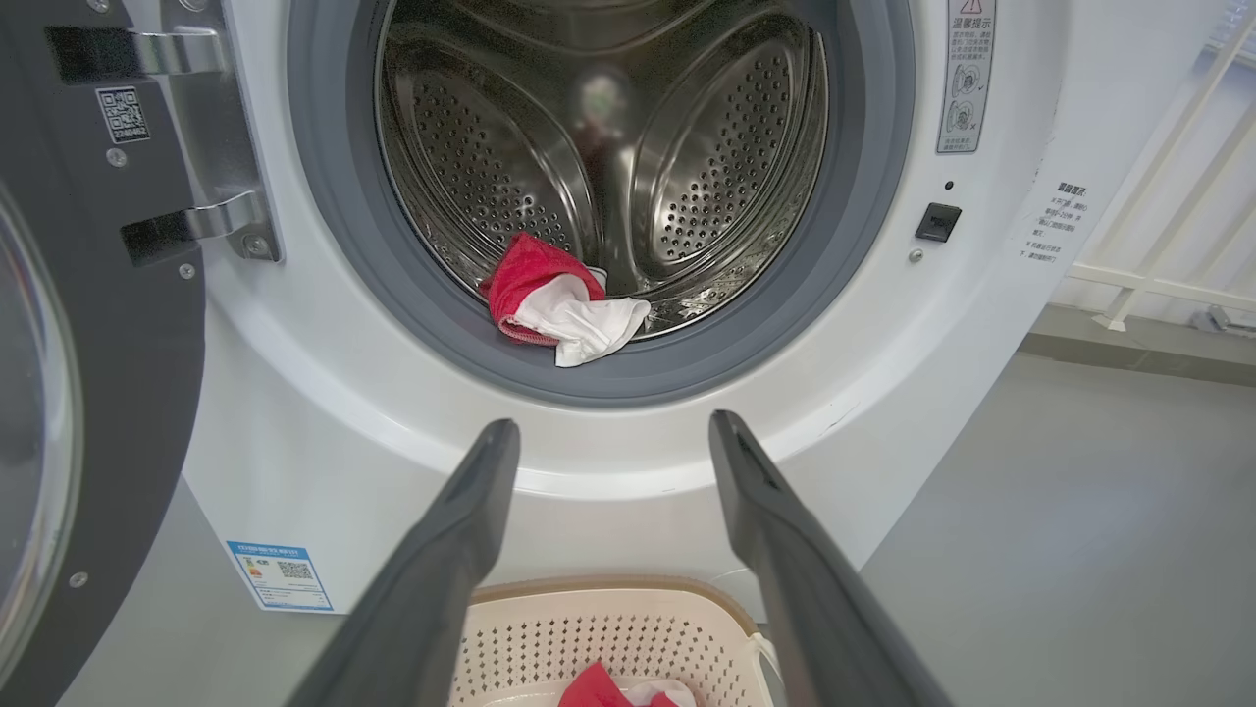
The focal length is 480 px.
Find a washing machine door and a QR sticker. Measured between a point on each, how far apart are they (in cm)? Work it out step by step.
Washing machine door: at (117, 412), depth ~ 19.2 cm
QR sticker: at (122, 113), depth ~ 17.0 cm
Difference in the image plane ~ 12.0 cm
Depth difference = 19.2 - 17.0 = 2.2 cm
Total distance = sqrt(difference in the image plane**2 + depth difference**2) = sqrt(12.0**2 + 2.2**2) = 12.2 cm
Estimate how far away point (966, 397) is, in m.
0.33
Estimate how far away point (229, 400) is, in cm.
29.4
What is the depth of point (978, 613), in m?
0.56
